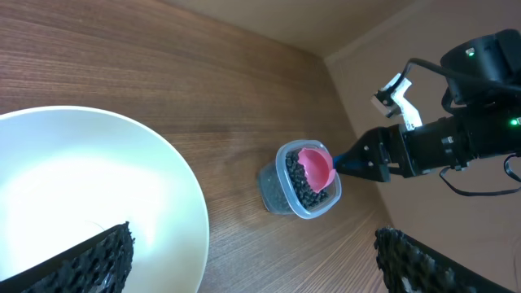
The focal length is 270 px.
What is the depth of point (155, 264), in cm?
23.6
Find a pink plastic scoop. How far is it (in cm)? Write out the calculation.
Pixel: (315, 159)
Edge pixels: (310, 149), (327, 185)
Apparent size = √((327 - 310)² + (185 - 149)²) = 40 px
Actual size ≈ 6.6 cm
Depth = focal length × actual size / apparent size = 270 × 6.6 / 40 = 44.5 cm
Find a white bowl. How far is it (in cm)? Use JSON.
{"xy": [94, 174], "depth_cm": 23.6}
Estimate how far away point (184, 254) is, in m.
0.22
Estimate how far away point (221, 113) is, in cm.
43.3
